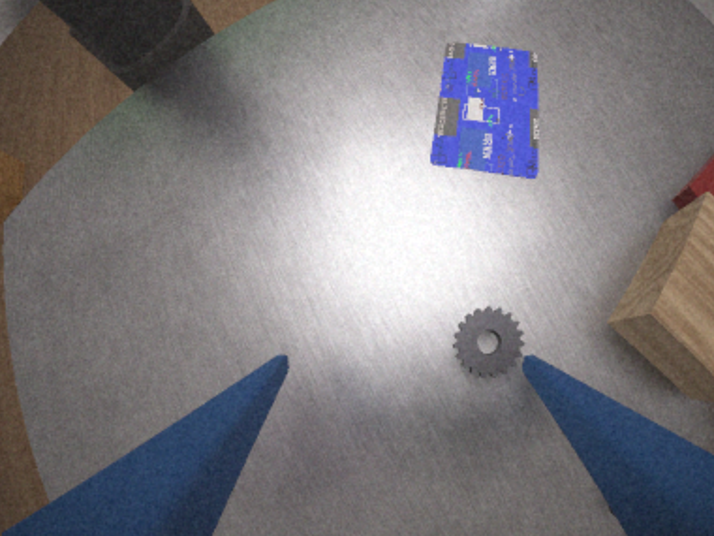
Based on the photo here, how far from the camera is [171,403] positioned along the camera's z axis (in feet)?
0.607

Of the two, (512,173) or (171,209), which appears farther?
(171,209)

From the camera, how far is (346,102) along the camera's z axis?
19.9 cm

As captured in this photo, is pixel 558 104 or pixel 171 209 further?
pixel 171 209

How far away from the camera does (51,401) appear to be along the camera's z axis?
0.209 metres

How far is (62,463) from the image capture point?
0.645ft

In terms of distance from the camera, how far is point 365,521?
151 mm

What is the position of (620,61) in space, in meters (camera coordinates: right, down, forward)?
(0.159, -0.127, 0.169)

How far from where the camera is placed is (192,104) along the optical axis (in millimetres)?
228

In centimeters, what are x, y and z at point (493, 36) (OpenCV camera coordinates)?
(8.0, -13.9, 18.9)

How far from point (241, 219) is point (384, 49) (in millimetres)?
130

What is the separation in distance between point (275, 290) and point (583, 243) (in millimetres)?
150

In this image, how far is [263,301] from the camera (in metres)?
0.184

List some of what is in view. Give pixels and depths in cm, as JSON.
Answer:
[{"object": "gear", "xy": [506, 341], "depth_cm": 14.5}, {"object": "block", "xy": [703, 303], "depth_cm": 10.0}, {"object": "card", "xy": [487, 111], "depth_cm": 17.9}]

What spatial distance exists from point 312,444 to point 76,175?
0.895ft

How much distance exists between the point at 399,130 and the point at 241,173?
0.090 meters

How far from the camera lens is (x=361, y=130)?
0.633ft
